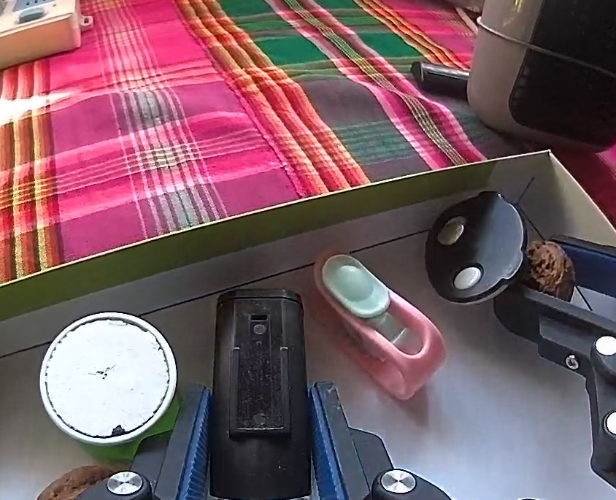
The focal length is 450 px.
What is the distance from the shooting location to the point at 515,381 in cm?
14.7

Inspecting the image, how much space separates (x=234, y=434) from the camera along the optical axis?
10.0 centimetres

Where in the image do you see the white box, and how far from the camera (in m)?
(555, 174), 0.176 m

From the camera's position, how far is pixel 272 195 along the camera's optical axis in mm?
181

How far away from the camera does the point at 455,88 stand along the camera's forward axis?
253 mm

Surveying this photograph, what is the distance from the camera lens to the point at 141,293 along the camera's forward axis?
0.426 ft

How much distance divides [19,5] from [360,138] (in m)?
0.252

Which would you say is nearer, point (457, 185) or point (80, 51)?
point (457, 185)

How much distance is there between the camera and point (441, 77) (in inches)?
10.03

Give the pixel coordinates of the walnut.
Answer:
(72, 490)

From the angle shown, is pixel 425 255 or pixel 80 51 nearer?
pixel 425 255

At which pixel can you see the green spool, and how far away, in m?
(109, 377), 0.095 m

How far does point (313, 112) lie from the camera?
22.2cm

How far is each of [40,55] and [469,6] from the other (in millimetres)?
364

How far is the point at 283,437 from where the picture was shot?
0.333 feet

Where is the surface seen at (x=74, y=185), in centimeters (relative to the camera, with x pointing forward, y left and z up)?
(17.0, 9.8, 2.9)

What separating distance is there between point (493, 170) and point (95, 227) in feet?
0.513

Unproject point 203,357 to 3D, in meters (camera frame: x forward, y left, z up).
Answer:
(0.135, 0.032, -0.033)

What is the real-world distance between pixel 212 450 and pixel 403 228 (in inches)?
4.19

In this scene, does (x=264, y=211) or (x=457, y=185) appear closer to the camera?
(x=264, y=211)
